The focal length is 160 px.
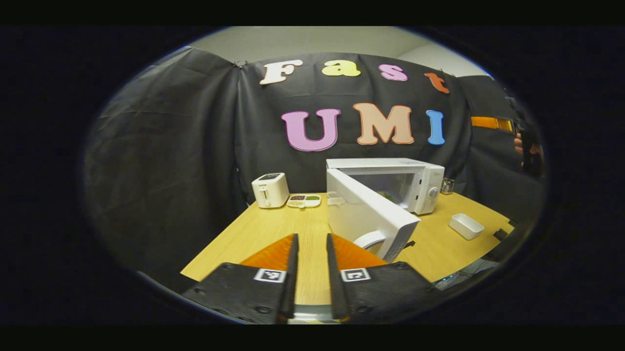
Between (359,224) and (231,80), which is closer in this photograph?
(359,224)

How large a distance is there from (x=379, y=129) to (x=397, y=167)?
0.415m

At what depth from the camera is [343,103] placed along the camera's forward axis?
719 millimetres

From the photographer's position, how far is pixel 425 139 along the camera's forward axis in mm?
726

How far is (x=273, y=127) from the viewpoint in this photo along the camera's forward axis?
0.786 metres

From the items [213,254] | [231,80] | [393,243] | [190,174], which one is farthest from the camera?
[231,80]

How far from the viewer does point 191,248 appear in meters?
0.450

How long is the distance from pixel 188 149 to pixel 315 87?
70.8cm

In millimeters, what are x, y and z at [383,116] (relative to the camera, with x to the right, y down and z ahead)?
(377, -376, 713)

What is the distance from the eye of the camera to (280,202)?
2.173 feet

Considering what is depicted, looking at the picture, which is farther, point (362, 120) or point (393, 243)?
point (362, 120)

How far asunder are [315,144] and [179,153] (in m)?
0.650

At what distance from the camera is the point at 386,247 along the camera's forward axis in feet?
0.443

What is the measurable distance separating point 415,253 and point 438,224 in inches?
8.13

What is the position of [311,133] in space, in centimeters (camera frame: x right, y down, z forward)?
(-0.4, -26.5, 78.3)

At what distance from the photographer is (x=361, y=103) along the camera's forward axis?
0.708m

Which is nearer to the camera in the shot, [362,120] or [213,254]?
[213,254]

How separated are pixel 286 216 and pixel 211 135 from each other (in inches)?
21.52

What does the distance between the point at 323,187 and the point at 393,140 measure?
0.498 meters

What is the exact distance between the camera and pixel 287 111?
29.85 inches

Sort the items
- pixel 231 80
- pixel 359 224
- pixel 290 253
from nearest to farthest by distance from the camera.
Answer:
1. pixel 290 253
2. pixel 359 224
3. pixel 231 80

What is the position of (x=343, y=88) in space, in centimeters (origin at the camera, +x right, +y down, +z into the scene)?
(16.9, -54.8, 69.3)

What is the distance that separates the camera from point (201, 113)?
0.504 meters
